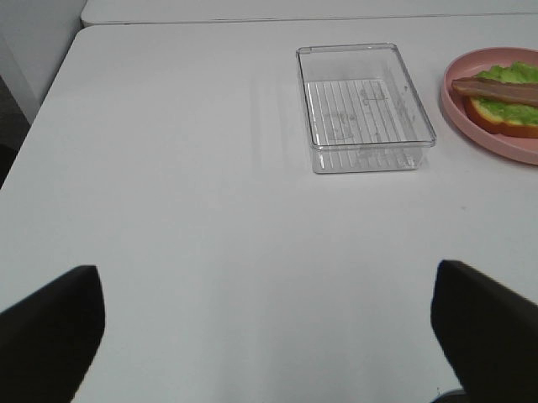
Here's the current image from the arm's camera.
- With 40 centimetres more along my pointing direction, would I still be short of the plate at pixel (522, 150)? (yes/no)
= No.
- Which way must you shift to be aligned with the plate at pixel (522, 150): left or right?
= right
